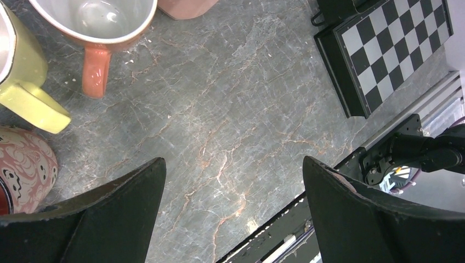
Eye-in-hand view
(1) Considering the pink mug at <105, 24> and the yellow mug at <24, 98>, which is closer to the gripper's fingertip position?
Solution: yellow mug
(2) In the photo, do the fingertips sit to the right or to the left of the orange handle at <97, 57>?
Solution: right
